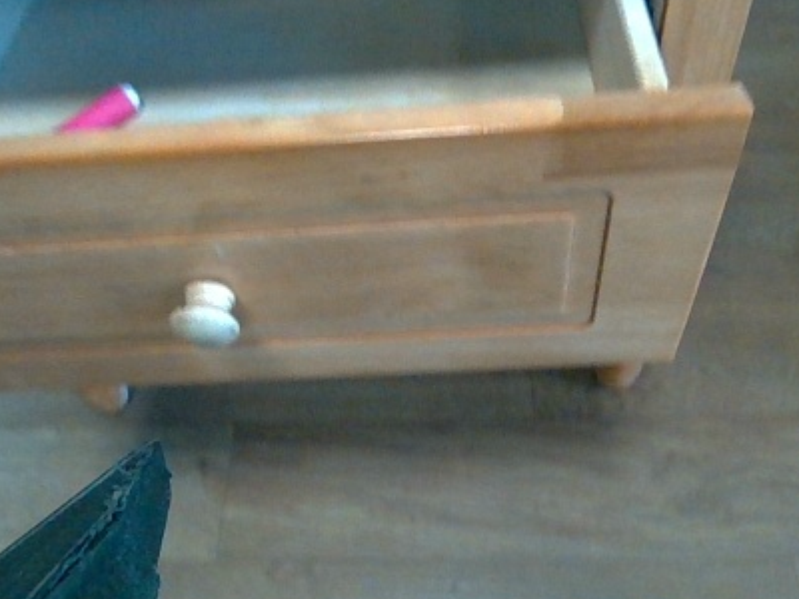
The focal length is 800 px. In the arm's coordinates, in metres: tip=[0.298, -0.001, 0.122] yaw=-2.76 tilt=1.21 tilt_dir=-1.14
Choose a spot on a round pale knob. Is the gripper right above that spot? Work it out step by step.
Round pale knob: pixel (204, 322)
Spot straight below the gripper: below the picture
Gap right in the picture ≈ -0.102 m
Gap up in the picture ≈ 0.126 m
Picture right, in the arm's axes = (cos(yaw), sin(yaw)) = (cos(-2.76), sin(-2.76)) = (-0.928, -0.372)
Picture up, in the arm's axes = (-sin(yaw), cos(yaw)) = (0.372, -0.928)
Move = gap right · picture right + gap up · picture up = -0.102 · (-0.928, -0.372) + 0.126 · (0.372, -0.928) = (0.142, -0.079) m
New position = tip + move = (0.298, -0.001) + (0.142, -0.079) = (0.440, -0.080) m
Length of the move = √(0.142² + (-0.079)²) = 0.162 m
Lined up (within 0.02 m)? 0.162 ≥ 0.02, so no
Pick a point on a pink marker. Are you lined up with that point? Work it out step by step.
Pink marker: pixel (116, 104)
Spot straight below the gripper: below the picture
Gap right in the picture ≈ -0.186 m
Gap up in the picture ≈ 0.287 m
Picture right, in the arm's axes = (cos(yaw), sin(yaw)) = (cos(-2.76), sin(-2.76)) = (-0.928, -0.372)
Picture up, in the arm's axes = (-sin(yaw), cos(yaw)) = (0.372, -0.928)
Move = gap right · picture right + gap up · picture up = -0.186 · (-0.928, -0.372) + 0.287 · (0.372, -0.928) = (0.279, -0.197) m
New position = tip + move = (0.298, -0.001) + (0.279, -0.197) = (0.577, -0.198) m
Length of the move = √(0.279² + (-0.197)²) = 0.342 m
Lined up (within 0.02 m)? 0.342 ≥ 0.02, so no
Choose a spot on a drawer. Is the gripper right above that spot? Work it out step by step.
Drawer: pixel (408, 134)
Spot straight below the gripper: below the picture
Gap right in the picture ≈ -0.019 m
Gap up in the picture ≈ 0.142 m
Picture right, in the arm's axes = (cos(yaw), sin(yaw)) = (cos(-2.76), sin(-2.76)) = (-0.928, -0.372)
Picture up, in the arm's axes = (-sin(yaw), cos(yaw)) = (0.372, -0.928)
Move = gap right · picture right + gap up · picture up = -0.019 · (-0.928, -0.372) + 0.142 · (0.372, -0.928) = (0.070, -0.125) m
New position = tip + move = (0.298, -0.001) + (0.070, -0.125) = (0.368, -0.126) m
Length of the move = √(0.070² + (-0.125)²) = 0.143 m
Lined up (within 0.02 m)? 0.143 ≥ 0.02, so no
